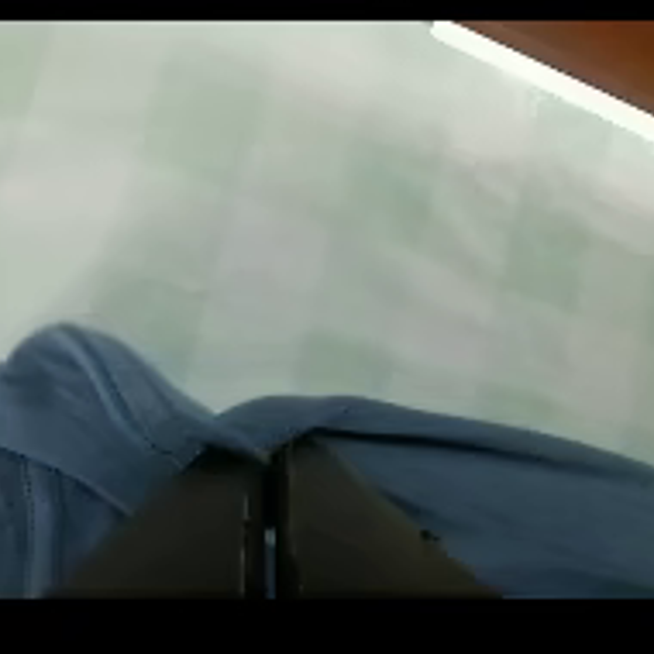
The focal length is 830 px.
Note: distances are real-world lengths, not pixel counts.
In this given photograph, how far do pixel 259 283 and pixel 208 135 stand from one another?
0.188 ft

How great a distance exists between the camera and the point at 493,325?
341 mm

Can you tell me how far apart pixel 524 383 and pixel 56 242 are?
193 mm

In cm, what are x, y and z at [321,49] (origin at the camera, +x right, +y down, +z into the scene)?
(-0.2, -10.7, 31.9)

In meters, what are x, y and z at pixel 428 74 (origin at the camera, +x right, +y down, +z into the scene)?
(0.041, -0.102, 0.335)

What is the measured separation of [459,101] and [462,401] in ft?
0.400

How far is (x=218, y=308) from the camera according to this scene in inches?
11.75

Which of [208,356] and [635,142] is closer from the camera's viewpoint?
[208,356]

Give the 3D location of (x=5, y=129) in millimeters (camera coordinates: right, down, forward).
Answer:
(-109, -67, 274)

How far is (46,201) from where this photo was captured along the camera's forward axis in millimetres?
278

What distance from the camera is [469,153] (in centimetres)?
34.1

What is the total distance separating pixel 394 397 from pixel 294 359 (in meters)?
0.043

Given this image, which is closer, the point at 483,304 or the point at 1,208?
the point at 1,208

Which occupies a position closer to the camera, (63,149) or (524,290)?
(63,149)

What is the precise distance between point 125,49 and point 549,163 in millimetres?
180

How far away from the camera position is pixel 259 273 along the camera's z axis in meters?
0.305

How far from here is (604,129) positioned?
366 millimetres

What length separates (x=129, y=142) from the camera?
0.290 m

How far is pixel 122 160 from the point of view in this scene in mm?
288

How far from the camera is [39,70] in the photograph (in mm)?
280

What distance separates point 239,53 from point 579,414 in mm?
202
